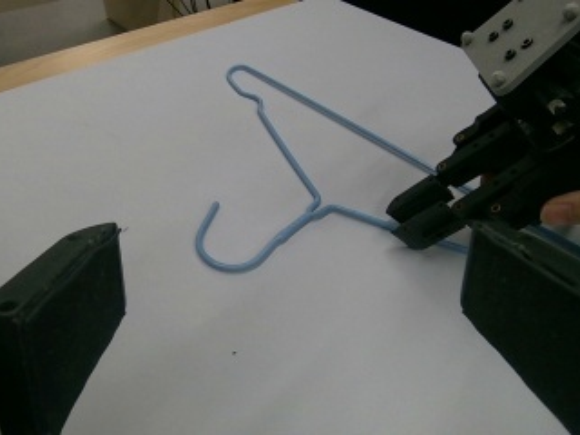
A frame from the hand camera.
1. Estimate the camera's range to point (267,66).
Options: 17.2 in | 32.5 in | 9.1 in | 61.5 in
17.2 in
2. What's the camera's distance to point (352,247)?
Options: 10.8 in | 4.9 in
10.8 in
3. Range to point (548,220)?
Options: 12.0 in | 8.3 in
8.3 in
